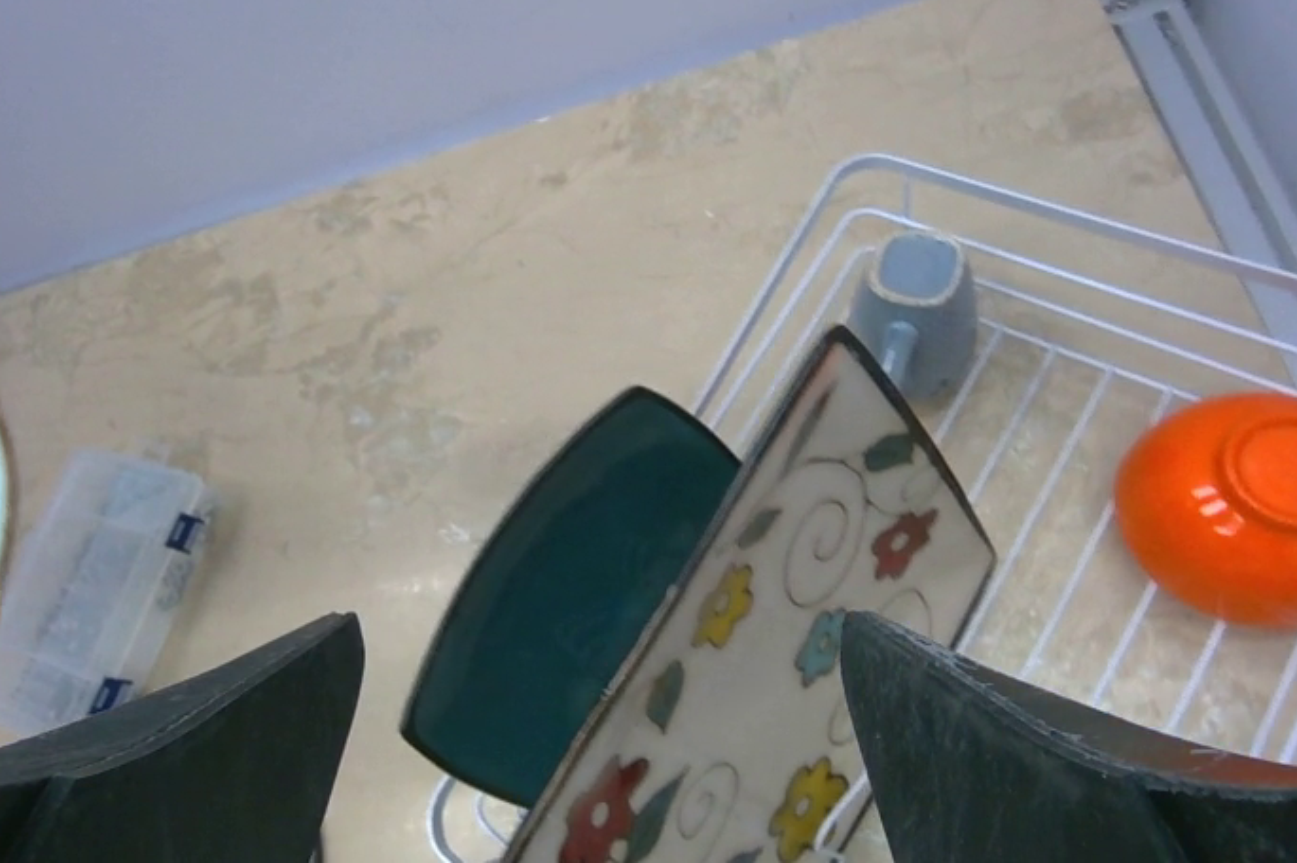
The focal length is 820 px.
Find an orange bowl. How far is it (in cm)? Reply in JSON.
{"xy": [1258, 475], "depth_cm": 34.1}
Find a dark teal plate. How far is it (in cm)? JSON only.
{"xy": [578, 564], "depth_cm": 34.5}
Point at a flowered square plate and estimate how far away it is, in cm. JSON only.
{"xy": [707, 773], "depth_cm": 31.2}
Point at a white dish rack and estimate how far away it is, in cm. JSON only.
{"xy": [1119, 322], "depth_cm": 46.2}
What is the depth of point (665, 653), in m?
0.269
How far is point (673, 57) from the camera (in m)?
0.638
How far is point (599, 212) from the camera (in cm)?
62.1
